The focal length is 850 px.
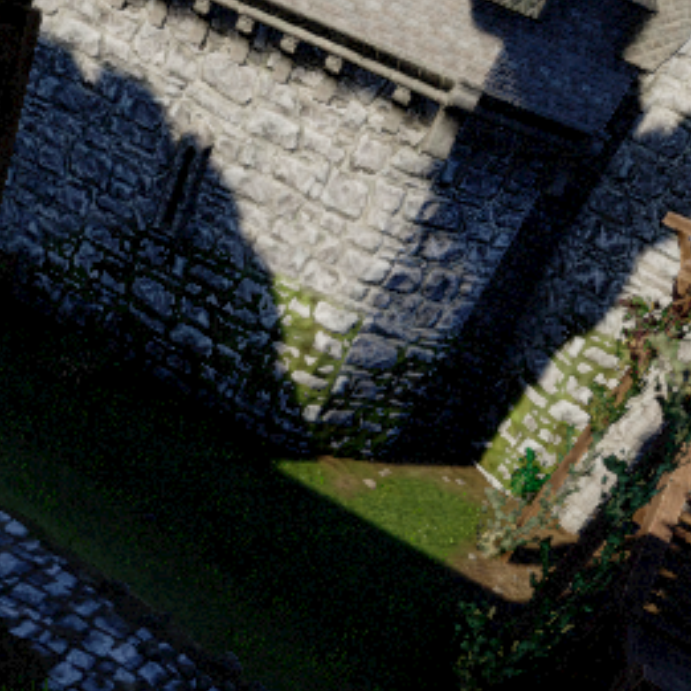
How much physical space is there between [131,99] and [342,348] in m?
7.26

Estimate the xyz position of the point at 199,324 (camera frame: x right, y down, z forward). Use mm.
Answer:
(-3585, -432, 20413)

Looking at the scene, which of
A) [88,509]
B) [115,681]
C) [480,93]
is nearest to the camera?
[115,681]

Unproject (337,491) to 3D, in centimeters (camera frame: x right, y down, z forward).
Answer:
(-28, 345, 1981)

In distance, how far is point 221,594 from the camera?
1374 centimetres

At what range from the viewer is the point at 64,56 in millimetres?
19848

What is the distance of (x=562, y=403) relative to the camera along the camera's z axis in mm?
22919

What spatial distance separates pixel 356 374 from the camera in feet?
66.6

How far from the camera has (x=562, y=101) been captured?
18.5 m

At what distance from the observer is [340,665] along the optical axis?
536 inches

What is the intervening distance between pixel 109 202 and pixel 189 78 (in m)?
3.30

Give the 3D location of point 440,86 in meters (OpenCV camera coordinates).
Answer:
(1.49, -4.58, 17.69)

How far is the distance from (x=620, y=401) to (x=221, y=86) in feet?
34.6

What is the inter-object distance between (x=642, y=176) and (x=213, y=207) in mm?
10038

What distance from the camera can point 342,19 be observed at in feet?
58.3

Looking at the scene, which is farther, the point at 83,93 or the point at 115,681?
the point at 83,93

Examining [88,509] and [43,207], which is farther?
[43,207]

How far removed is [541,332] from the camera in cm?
2384

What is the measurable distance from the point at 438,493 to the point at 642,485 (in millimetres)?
9447

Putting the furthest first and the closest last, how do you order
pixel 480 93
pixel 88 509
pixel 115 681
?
pixel 480 93 > pixel 88 509 > pixel 115 681

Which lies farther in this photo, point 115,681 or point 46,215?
point 46,215

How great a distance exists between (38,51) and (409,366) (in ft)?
36.7

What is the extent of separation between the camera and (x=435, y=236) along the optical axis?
63.6ft
